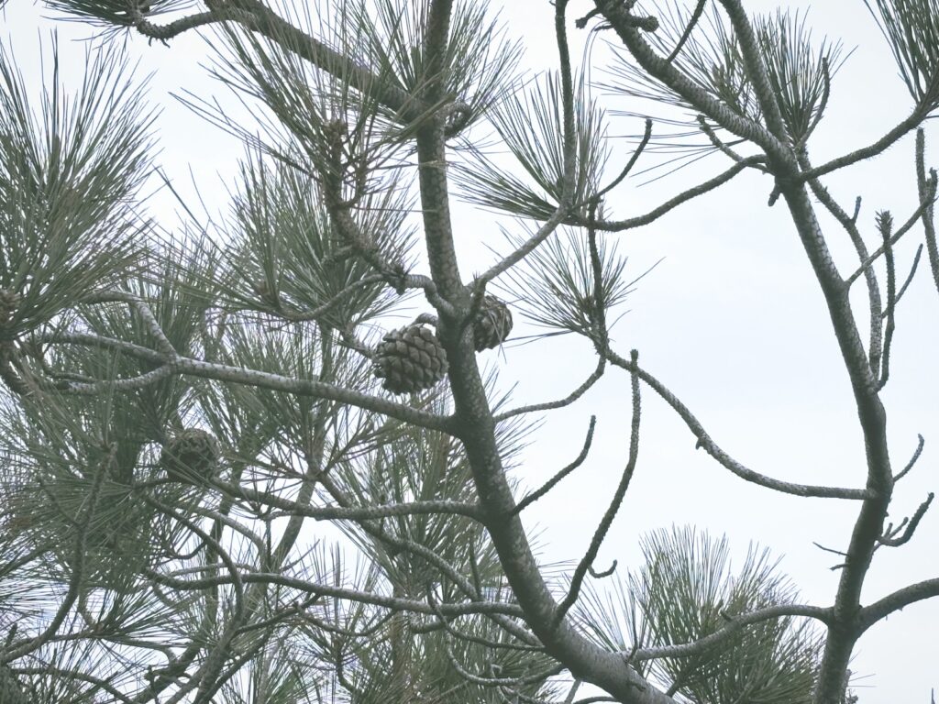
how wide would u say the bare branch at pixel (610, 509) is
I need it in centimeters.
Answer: 1.0
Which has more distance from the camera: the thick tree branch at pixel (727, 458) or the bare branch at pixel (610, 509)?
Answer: thick tree branch
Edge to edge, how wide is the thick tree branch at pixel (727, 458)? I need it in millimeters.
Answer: 13
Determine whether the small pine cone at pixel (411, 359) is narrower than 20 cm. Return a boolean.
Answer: true
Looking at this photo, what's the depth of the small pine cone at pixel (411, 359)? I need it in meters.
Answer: 1.784
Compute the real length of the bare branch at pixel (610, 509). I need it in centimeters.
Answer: 28.4
